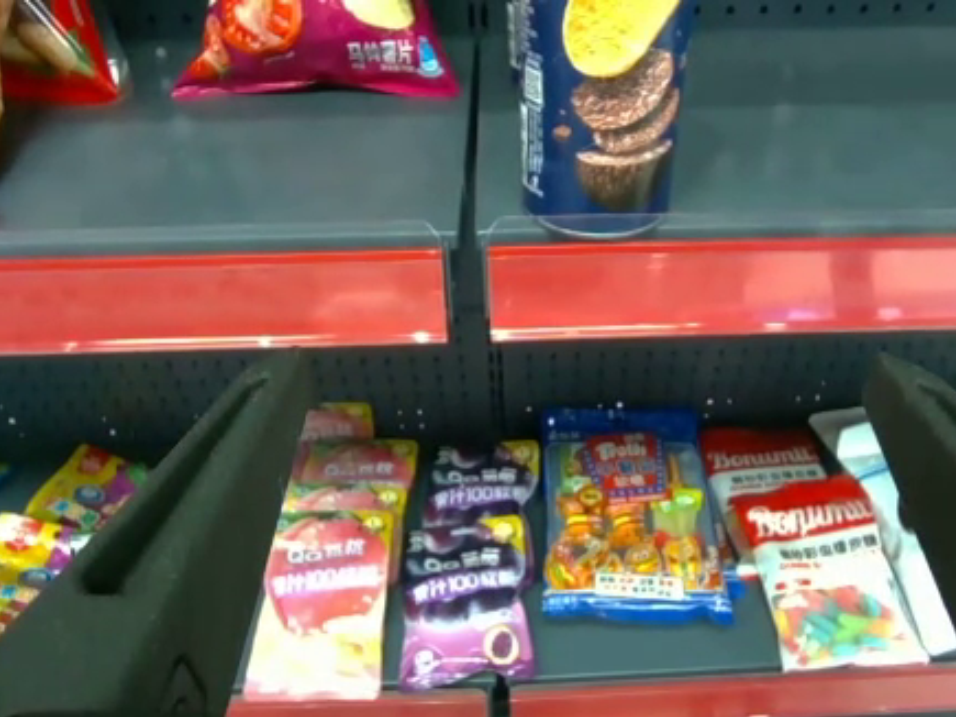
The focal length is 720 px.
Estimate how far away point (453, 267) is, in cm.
30.4
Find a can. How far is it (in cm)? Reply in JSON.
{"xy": [605, 45], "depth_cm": 25.1}
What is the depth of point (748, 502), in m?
0.667
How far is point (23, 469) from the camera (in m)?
0.819
